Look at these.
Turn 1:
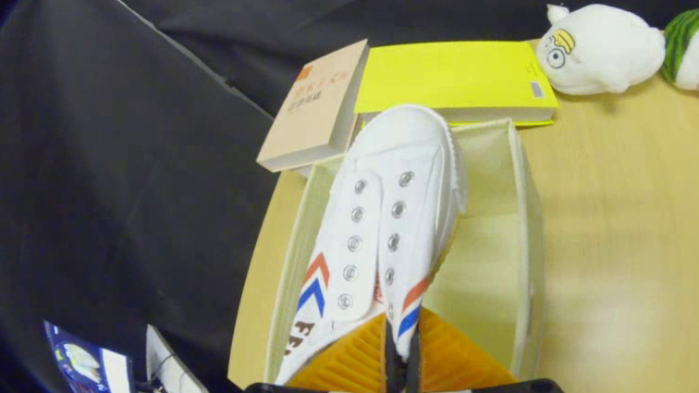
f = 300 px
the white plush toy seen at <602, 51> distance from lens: 211 millimeters
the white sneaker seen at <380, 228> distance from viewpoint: 138 millimeters
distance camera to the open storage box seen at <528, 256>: 146 millimeters
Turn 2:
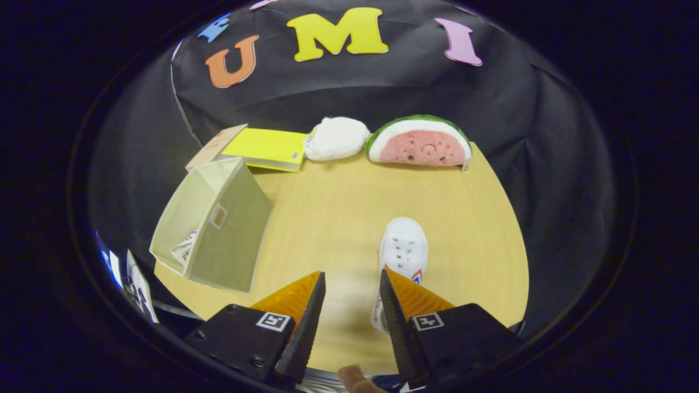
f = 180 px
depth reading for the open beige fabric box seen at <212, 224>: 218 millimeters
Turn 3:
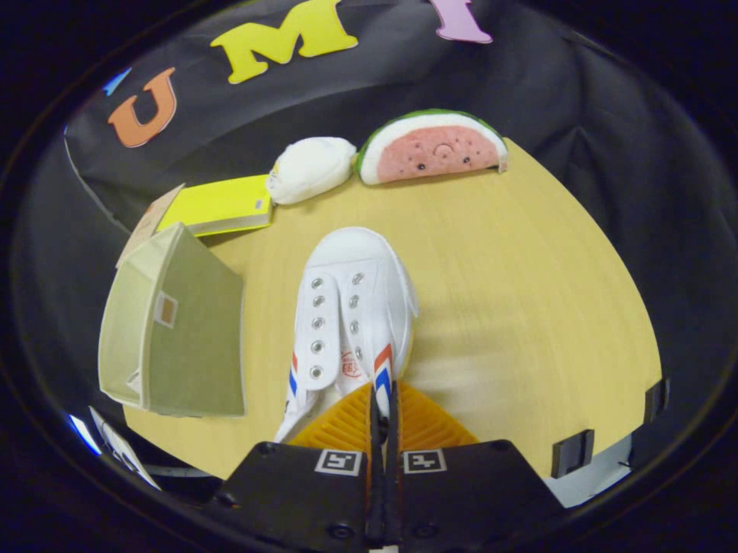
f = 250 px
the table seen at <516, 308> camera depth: 278 millimeters
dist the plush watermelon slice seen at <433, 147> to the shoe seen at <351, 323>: 381 millimeters
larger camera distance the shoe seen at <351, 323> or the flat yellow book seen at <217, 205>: the flat yellow book
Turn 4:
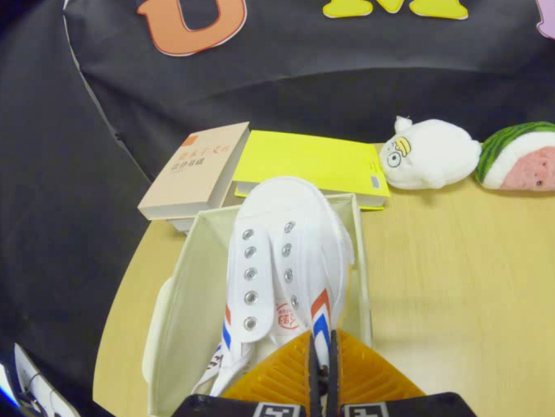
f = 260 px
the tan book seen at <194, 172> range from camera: 462 millimeters
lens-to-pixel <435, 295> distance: 301 millimeters
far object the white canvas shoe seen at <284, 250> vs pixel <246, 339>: the white canvas shoe seen at <284, 250>
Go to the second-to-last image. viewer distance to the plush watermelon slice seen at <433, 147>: 364 millimeters
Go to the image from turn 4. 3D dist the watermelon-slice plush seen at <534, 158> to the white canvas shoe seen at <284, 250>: 485 millimeters
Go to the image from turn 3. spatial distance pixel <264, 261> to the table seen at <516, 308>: 419 millimeters
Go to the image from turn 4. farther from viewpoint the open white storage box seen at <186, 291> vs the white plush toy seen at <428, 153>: the white plush toy
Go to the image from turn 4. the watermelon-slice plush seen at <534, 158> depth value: 292 millimeters
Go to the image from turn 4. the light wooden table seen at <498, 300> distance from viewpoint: 255 millimeters
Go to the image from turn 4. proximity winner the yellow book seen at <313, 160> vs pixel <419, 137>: pixel <419, 137>
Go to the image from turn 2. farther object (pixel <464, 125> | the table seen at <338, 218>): pixel <464, 125>
